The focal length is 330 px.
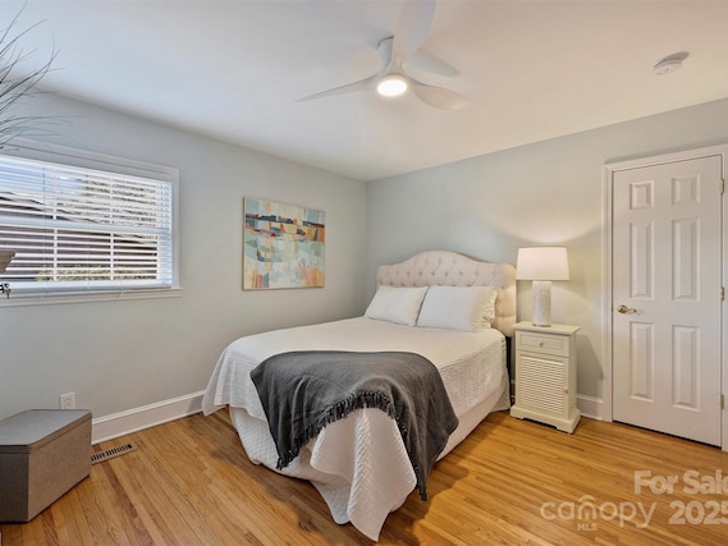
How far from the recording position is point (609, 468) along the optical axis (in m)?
2.13

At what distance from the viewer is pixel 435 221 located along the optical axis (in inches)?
153

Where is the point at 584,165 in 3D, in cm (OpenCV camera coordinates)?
(191, -93, 293)

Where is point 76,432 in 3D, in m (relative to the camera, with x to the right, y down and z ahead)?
(-1.66, 0.92, 1.87)

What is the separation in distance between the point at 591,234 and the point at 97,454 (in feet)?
13.5

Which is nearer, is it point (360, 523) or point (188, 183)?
point (360, 523)

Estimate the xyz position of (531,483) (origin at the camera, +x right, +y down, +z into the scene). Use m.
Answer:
(0.97, 1.23, 1.95)

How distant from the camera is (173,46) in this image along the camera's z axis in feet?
5.78

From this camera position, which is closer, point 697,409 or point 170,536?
point 170,536

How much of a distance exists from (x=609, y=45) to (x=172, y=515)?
3.35 m

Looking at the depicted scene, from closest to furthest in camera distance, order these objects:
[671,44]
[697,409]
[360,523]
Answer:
[360,523] < [671,44] < [697,409]

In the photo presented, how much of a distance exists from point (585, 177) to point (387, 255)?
7.38ft

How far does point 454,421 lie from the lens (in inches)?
79.6

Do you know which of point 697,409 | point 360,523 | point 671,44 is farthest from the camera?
point 697,409

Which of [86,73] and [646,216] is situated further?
[646,216]

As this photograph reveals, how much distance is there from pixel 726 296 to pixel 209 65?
12.2 ft

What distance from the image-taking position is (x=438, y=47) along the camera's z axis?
1.81 m

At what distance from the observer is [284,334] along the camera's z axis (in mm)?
2703

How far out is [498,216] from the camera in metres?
3.40

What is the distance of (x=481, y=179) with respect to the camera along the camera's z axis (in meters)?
3.51

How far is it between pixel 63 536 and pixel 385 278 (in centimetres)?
332

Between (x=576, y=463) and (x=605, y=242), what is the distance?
175 cm

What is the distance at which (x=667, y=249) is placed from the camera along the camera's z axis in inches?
101
